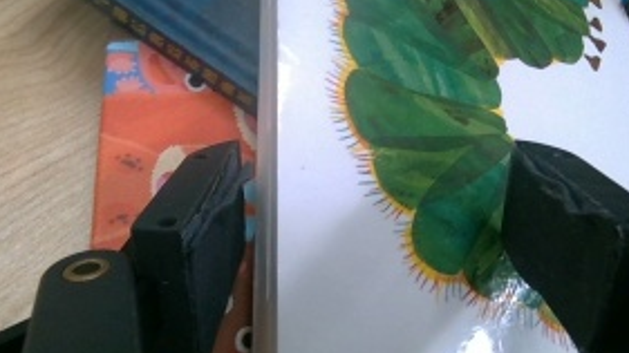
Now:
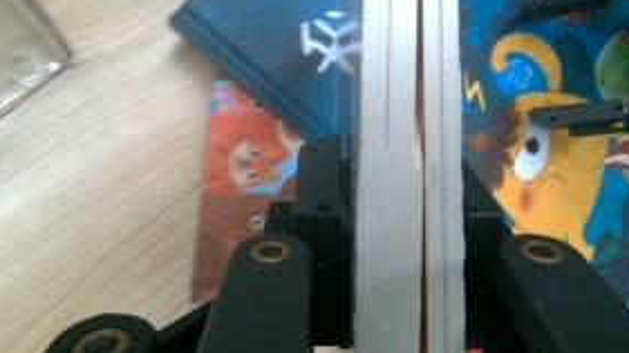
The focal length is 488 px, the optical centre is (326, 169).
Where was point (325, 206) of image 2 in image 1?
on the gripper
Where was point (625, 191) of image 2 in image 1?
out of view
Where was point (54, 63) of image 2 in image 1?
out of view
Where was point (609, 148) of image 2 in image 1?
out of view
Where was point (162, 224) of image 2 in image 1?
hidden
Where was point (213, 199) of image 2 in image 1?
hidden
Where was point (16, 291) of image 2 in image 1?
out of view
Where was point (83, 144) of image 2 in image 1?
out of view
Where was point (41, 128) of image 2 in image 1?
out of view
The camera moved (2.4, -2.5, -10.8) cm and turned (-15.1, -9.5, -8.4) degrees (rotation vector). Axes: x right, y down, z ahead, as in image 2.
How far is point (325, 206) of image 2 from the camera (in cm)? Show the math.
Same point in image 1: it moves with the camera, so can't triangulate
Depth ~ 8.5 cm
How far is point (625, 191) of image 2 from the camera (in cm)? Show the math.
Same point in image 1: out of view, so can't triangulate
Depth ~ 25.9 cm
